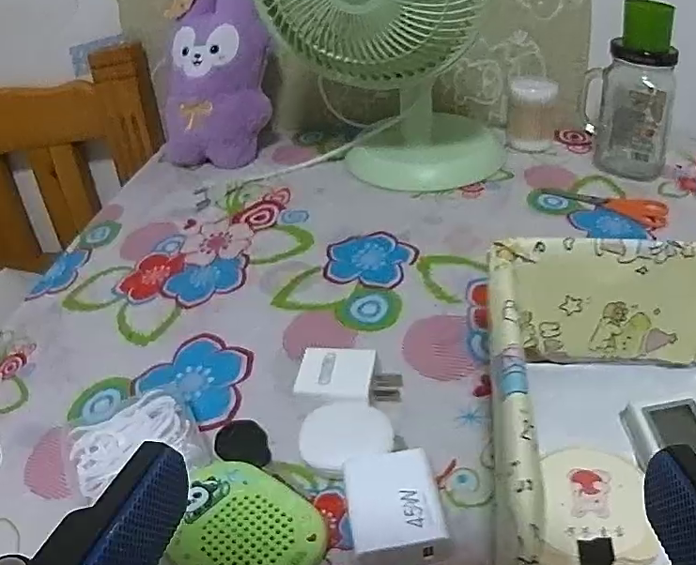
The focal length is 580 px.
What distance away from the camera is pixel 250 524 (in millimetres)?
278

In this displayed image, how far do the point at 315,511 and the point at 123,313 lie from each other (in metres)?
0.252

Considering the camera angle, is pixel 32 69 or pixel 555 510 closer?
pixel 555 510

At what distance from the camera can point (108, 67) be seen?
0.661 m

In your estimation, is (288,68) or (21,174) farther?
(21,174)

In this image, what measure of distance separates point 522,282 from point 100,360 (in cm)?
30.4

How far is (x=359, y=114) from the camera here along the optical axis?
2.317ft

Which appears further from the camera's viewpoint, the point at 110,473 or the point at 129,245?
the point at 129,245

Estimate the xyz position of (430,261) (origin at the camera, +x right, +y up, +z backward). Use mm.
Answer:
(66, 17, -461)

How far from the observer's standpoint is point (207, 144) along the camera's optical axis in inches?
24.99

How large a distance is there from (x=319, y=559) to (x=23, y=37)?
79.3 cm

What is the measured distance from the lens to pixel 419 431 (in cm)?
32.6

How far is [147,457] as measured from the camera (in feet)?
0.338

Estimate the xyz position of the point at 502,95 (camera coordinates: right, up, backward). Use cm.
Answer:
(18.4, 23.0, -66.3)

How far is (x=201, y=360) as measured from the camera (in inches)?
15.52

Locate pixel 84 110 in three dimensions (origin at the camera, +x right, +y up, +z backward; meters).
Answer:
(-0.364, 0.231, -0.706)

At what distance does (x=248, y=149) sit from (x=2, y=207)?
499 mm

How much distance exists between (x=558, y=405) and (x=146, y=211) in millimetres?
456

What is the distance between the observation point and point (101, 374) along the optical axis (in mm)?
392

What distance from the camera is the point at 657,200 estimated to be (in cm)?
50.6

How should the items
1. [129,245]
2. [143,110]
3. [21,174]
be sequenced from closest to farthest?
[129,245]
[143,110]
[21,174]

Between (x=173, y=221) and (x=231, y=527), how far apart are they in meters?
0.358

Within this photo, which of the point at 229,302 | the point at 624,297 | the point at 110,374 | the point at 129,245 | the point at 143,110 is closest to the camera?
the point at 624,297
